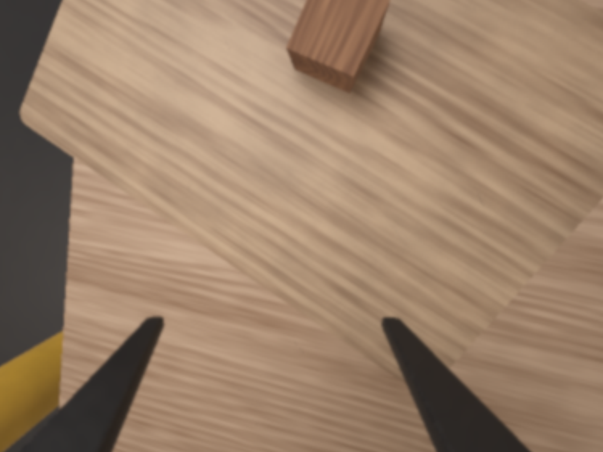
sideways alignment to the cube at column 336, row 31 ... right: 3.0 cm
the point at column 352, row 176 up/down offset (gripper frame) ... up: 1.5 cm
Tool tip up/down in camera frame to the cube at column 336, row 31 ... up
